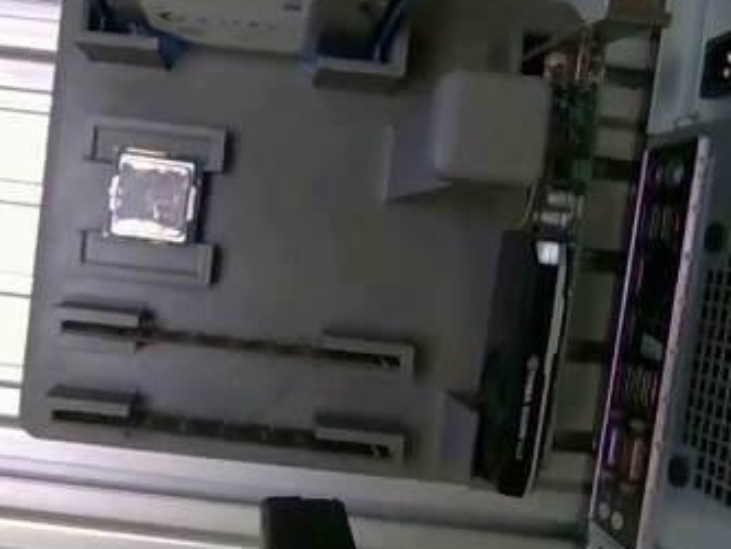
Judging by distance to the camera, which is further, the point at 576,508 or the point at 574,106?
the point at 576,508

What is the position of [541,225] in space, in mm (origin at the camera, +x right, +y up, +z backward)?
(60, 17, -314)

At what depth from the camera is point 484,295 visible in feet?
1.223

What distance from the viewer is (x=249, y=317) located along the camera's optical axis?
1.177 ft

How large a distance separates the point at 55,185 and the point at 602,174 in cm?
23.1

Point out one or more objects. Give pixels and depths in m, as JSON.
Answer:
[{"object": "gray tray", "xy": [286, 251], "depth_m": 0.360}, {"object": "processor chip", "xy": [150, 196], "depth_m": 0.341}, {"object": "graphics card", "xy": [521, 359], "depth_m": 0.304}]

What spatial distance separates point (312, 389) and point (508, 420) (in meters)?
0.089

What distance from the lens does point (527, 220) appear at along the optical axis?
0.329 meters

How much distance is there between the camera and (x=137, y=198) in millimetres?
340

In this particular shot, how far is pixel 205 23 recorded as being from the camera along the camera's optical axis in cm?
31.2

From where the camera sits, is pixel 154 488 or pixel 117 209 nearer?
pixel 117 209

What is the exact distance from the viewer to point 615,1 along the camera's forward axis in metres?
0.251

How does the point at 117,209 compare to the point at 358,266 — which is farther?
the point at 358,266

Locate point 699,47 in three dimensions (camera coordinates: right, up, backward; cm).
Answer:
(13.3, 9.2, -36.7)

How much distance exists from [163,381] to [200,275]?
0.156 ft

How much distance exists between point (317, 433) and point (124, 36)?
0.173 meters

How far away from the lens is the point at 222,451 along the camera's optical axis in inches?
14.11

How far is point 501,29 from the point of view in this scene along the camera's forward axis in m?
0.369
